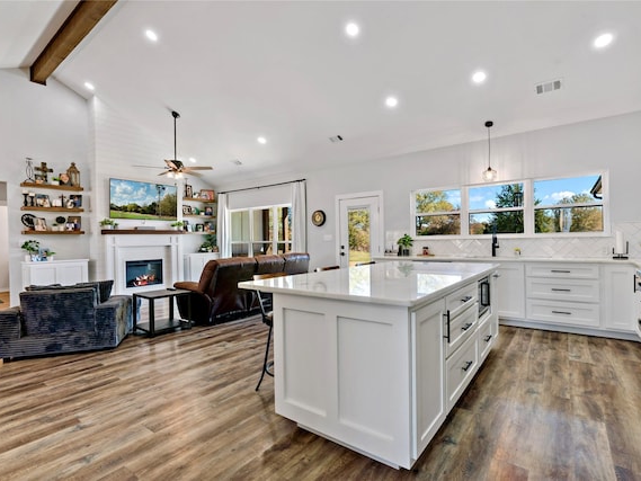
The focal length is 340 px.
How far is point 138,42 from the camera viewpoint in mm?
4914

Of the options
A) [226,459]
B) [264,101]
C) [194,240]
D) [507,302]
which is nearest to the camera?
[226,459]

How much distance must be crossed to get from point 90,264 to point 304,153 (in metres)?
4.90

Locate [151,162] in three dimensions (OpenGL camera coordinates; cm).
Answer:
(-388, 179, -786)

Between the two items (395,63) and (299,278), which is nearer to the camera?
(299,278)

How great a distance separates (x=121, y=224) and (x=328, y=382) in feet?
23.1

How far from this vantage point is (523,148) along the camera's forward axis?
4789mm

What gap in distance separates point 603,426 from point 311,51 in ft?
14.7

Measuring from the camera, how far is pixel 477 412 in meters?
2.27

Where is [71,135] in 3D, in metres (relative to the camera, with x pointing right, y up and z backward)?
(-5.08, 2.14, -7.00)

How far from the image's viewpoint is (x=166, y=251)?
802 centimetres

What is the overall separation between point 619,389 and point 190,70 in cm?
618

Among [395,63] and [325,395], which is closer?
[325,395]

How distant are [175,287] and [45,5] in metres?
4.09

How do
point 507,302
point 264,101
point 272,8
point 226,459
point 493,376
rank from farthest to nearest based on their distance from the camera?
point 264,101
point 507,302
point 272,8
point 493,376
point 226,459

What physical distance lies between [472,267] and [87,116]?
8.00 metres

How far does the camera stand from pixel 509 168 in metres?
4.91

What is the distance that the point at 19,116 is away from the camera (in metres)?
6.40

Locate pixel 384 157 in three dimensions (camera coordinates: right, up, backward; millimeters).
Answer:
(1174, 1518, -6135)

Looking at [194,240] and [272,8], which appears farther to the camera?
[194,240]

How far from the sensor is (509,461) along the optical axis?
1777mm

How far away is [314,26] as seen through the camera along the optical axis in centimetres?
380

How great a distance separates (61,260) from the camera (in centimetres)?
654
